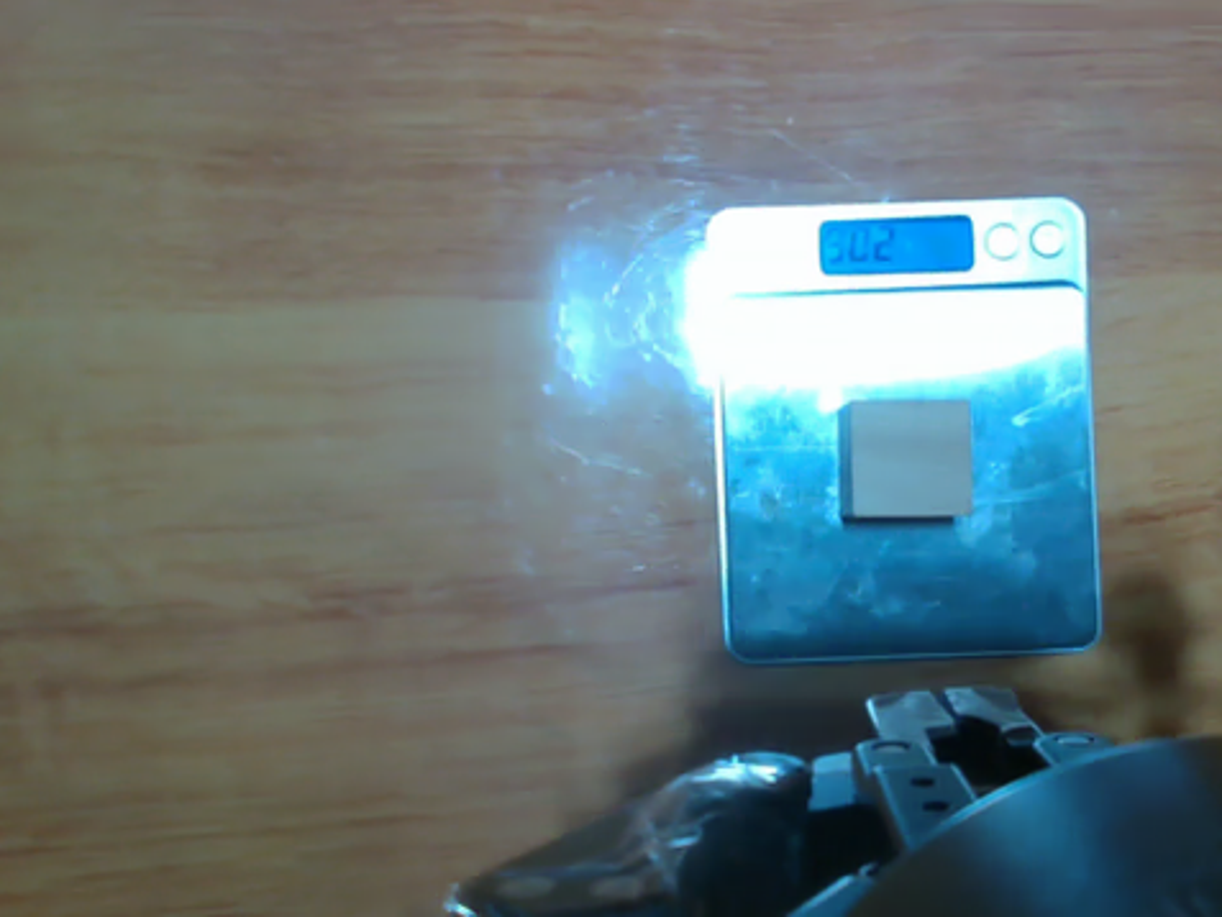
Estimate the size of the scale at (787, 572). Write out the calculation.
Real size ≈ 12.7 cm
Opposite edges: (885, 202), (903, 658)
Size in the image = √((903 − 885)² + (658 − 202)²) = 456 px
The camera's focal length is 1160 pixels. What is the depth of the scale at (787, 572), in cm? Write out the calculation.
Depth = focal length × real size / size in the image = 1160 × 12.7 / 456 = 32.3 cm
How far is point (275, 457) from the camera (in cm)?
32.9
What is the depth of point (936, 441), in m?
0.293
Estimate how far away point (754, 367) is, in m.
0.321
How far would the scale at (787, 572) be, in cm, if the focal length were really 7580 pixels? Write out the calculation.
Depth = focal length × real size / size in the image = 7580 × 12.7 / 456 = 211.1 cm
